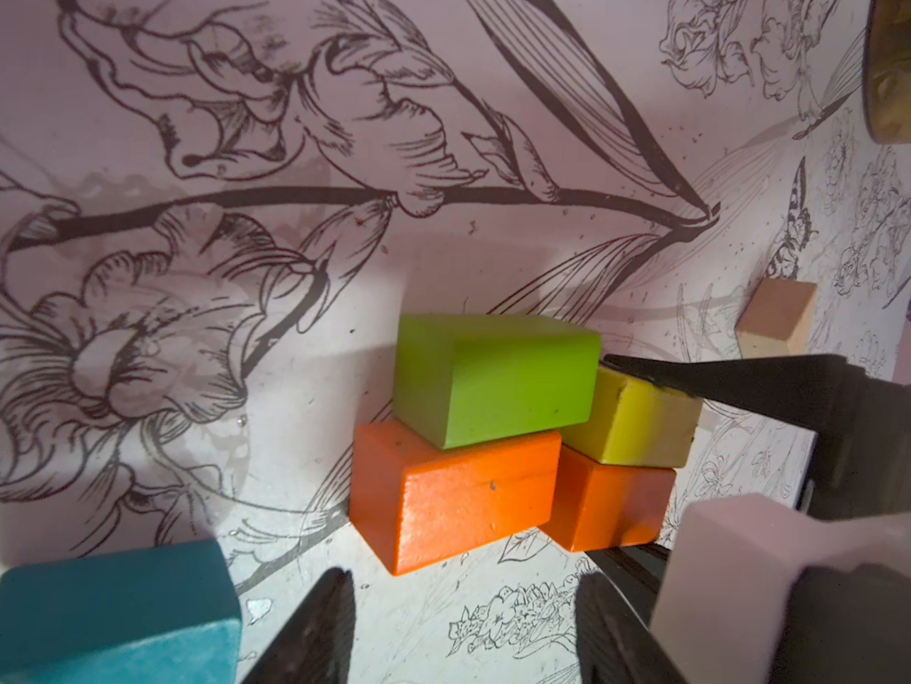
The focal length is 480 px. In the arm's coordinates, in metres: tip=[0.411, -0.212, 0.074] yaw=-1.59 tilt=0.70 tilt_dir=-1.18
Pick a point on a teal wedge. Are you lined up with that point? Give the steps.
Teal wedge: pixel (114, 640)
Going straight down, the gripper lands at: (377, 506)
Error right in the picture ~ -0.057 m
Error up in the picture ~ -0.002 m
Picture right, in the arm's axes = (cos(yaw), sin(yaw)) = (cos(-1.59), sin(-1.59)) = (-0.019, -1.000)
Picture up, in the arm's axes = (-sin(yaw), cos(yaw)) = (1.000, -0.019)
Move = error right * picture right + error up * picture up = -0.057 * (-0.019, -1.000) + (-0.002) * (1.000, -0.019) = (-0.001, 0.057) m
New position = tip + move = (0.411, -0.212) + (-0.001, 0.057) = (0.410, -0.155) m
Length of the move = sqrt((-0.001)**2 + 0.057**2) = 0.057 m
Lined up (within 0.02 m)? 0.057 >= 0.02, so no
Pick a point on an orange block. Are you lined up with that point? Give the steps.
Orange block: pixel (459, 494)
Going straight down, the gripper lands at: (377, 506)
Error right in the picture ~ 0.021 m
Error up in the picture ~ -0.001 m
Picture right, in the arm's axes = (cos(yaw), sin(yaw)) = (cos(-1.59), sin(-1.59)) = (-0.019, -1.000)
Picture up, in the arm's axes = (-sin(yaw), cos(yaw)) = (1.000, -0.019)
Move = error right * picture right + error up * picture up = 0.021 * (-0.019, -1.000) + (-0.001) * (1.000, -0.019) = (-0.001, -0.021) m
New position = tip + move = (0.411, -0.212) + (-0.001, -0.021) = (0.410, -0.233) m
Length of the move = sqrt((-0.001)**2 + (-0.021)**2) = 0.021 m
Lined up (within 0.02 m)? 0.021 >= 0.02, so no
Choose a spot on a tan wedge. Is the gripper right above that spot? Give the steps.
Tan wedge: pixel (775, 317)
Going straight down, the gripper lands at: (377, 506)
Error right in the picture ~ 0.254 m
Error up in the picture ~ 0.018 m
Picture right, in the arm's axes = (cos(yaw), sin(yaw)) = (cos(-1.59), sin(-1.59)) = (-0.019, -1.000)
Picture up, in the arm's axes = (-sin(yaw), cos(yaw)) = (1.000, -0.019)
Move = error right * picture right + error up * picture up = 0.254 * (-0.019, -1.000) + 0.018 * (1.000, -0.019) = (0.013, -0.254) m
New position = tip + move = (0.411, -0.212) + (0.013, -0.254) = (0.424, -0.466) m
Length of the move = sqrt(0.013**2 + (-0.254)**2) = 0.254 m
Lined up (within 0.02 m)? 0.254 >= 0.02, so no
